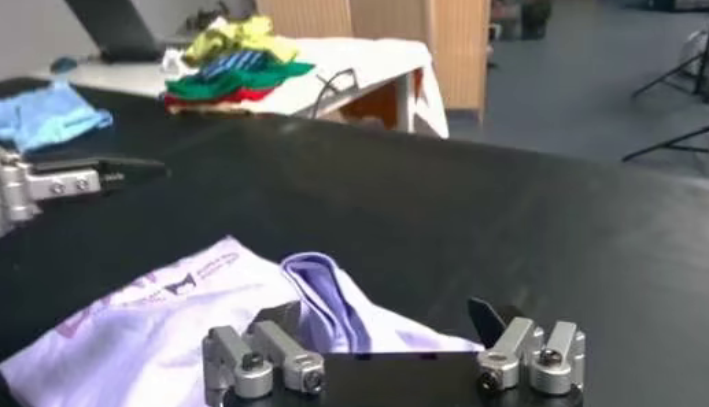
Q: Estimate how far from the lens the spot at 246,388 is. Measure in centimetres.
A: around 14.1 centimetres
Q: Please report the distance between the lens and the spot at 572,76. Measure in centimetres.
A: around 342.7 centimetres
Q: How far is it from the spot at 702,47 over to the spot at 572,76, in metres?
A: around 0.829 metres
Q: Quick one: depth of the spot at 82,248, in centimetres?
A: around 49.9 centimetres
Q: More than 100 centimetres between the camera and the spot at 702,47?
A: yes
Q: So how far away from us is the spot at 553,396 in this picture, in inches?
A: around 5.5 inches
